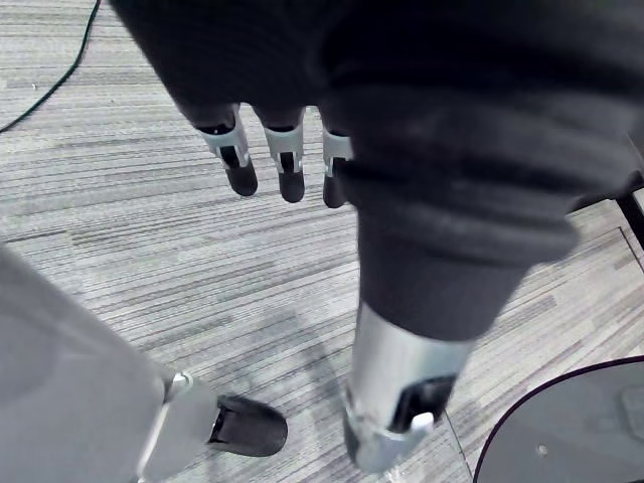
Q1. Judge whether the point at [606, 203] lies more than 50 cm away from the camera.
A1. yes

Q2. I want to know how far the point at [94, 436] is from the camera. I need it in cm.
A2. Roughly 14.5 cm.

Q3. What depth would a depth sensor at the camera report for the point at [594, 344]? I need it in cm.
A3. About 73.6 cm from the camera.

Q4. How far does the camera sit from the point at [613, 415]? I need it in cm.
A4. Close to 17.5 cm.

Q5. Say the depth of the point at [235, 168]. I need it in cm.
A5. Looks like 15.7 cm.

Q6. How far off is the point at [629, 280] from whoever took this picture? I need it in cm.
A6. Around 87.1 cm.

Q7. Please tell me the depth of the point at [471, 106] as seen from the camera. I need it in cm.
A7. Somewhere near 4.6 cm.

